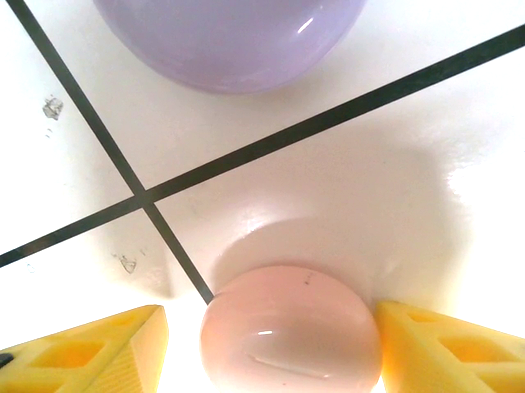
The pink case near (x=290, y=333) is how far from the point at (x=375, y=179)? The actual distance between the point at (x=375, y=179) and the pink case near (x=290, y=333) is close to 4.1 centimeters.
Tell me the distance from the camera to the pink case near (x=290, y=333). The range from the camera to the pink case near (x=290, y=333) is 7.6 centimeters.
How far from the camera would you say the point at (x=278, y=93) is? From the lens, the point at (x=278, y=93) is about 7.2 centimeters away.
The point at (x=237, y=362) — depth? The distance between the lens and the point at (x=237, y=362) is 8.1 centimeters.
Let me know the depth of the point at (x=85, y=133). The depth at the point at (x=85, y=133) is 8.2 centimeters.
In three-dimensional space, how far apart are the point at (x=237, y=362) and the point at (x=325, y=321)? From the point at (x=237, y=362) to the point at (x=325, y=321) it is 2.5 centimeters.
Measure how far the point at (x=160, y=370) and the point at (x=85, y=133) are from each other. The distance from the point at (x=160, y=370) to the point at (x=85, y=133) is 6.7 centimeters.
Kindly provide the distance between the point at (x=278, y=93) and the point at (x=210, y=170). A straight line from the point at (x=278, y=93) to the point at (x=210, y=170) would be 2.5 centimeters long.
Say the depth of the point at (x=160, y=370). In this image, the depth of the point at (x=160, y=370) is roughly 8.9 centimeters.
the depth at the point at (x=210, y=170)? Measured from the camera, the point at (x=210, y=170) is 8.2 centimeters away.
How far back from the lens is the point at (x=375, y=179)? From the lens, the point at (x=375, y=179) is about 7.7 centimeters away.
